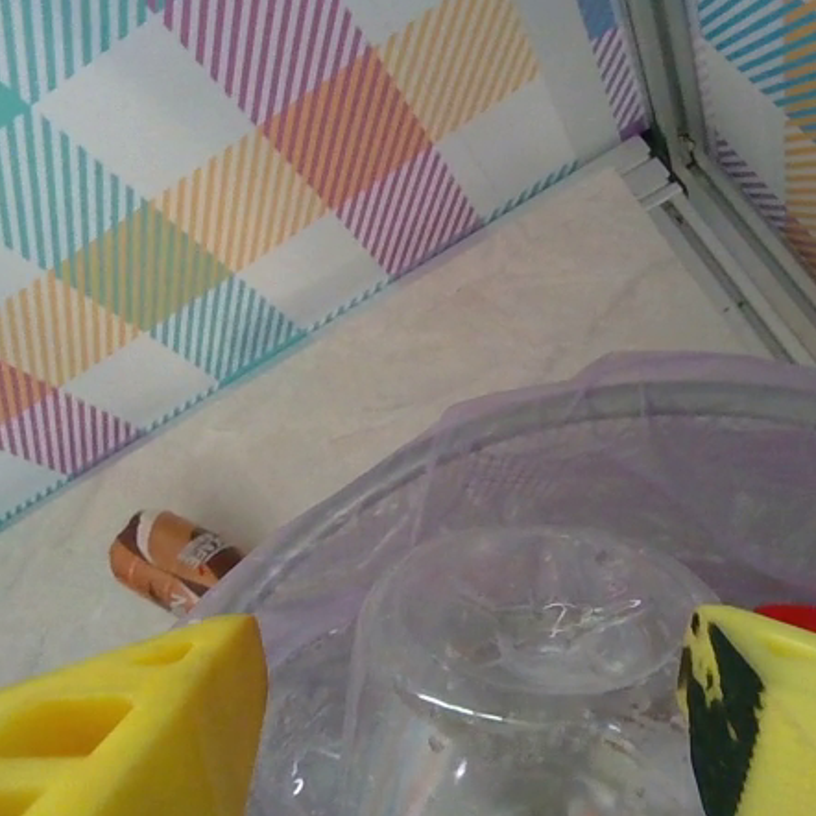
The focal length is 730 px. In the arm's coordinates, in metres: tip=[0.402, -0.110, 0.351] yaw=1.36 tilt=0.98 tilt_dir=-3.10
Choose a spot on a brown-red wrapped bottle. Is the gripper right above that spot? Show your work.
Brown-red wrapped bottle: at (170, 556)
Going straight down, the gripper lands at: (621, 701)
Error right in the image ≈ -0.321 m
Error up in the image ≈ 0.108 m
Image right, in the arm's axes = (cos(yaw), sin(yaw)) = (cos(1.36), sin(1.36)) = (0.209, 0.978)
Image up, in the arm's axes = (-sin(yaw), cos(yaw)) = (-0.978, 0.209)
Move = error right · image right + error up · image up = -0.321 · (0.209, 0.978) + 0.108 · (-0.978, 0.209) = (-0.173, -0.291) m
Goal = tip + move = (0.402, -0.110) + (-0.173, -0.291) = (0.229, -0.401) m
Length of the move = √((-0.173)² + (-0.291)²) = 0.339 m
Lined up (within 0.02 m)? 0.339 ≥ 0.02, so no
